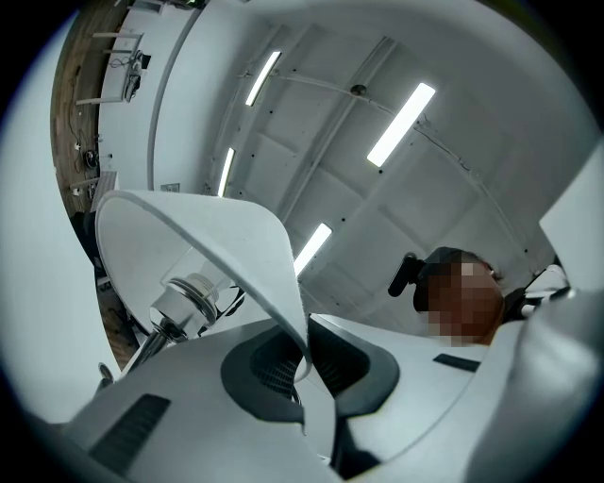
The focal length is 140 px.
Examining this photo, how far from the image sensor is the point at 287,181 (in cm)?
258.9

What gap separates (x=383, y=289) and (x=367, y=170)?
2.210m

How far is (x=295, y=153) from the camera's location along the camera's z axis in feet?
7.925

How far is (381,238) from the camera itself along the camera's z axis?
7.572ft

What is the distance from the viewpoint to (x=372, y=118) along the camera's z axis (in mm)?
1701

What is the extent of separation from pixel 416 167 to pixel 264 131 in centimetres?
295.2

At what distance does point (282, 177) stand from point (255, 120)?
1.415m

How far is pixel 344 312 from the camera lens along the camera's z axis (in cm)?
314.8

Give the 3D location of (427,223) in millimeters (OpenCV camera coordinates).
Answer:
(1948, -321, 1855)

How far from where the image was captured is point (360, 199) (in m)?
2.257

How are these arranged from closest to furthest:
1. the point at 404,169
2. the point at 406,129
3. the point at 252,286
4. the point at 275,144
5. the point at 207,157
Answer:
the point at 252,286 < the point at 406,129 < the point at 404,169 < the point at 275,144 < the point at 207,157

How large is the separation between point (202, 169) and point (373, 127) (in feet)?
13.080

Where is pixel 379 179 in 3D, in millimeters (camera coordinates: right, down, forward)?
(1193, -1008, 2003)

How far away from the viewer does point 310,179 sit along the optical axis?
2.563 metres

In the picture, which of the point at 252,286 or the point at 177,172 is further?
the point at 177,172

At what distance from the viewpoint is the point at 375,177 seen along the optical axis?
79.96 inches

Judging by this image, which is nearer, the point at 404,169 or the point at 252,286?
the point at 252,286

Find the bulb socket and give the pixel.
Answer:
(185,301)
